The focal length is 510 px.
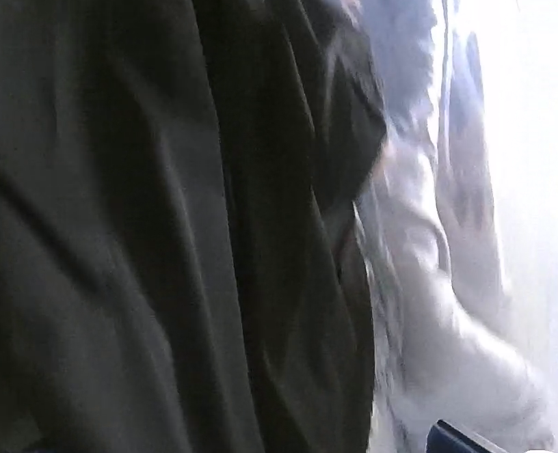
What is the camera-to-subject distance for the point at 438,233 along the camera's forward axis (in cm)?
73.9

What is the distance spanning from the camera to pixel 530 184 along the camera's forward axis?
122.9 centimetres

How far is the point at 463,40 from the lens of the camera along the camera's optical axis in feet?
2.787

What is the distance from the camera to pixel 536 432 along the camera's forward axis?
37.62 inches

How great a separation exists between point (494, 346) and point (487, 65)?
51.5 centimetres

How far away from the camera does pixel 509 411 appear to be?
0.911 metres

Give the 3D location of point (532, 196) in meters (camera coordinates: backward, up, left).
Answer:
(-1.238, 0.099, -0.667)

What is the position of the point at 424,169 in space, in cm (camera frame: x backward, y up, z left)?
(-71.2, 8.5, -20.8)

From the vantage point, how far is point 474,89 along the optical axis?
86.4 centimetres

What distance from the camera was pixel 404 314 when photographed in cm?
73.4

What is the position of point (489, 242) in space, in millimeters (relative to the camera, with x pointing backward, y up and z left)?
(-950, -22, -413)

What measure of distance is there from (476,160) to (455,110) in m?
0.103

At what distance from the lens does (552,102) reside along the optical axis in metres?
1.157

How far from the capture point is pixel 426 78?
27.42 inches
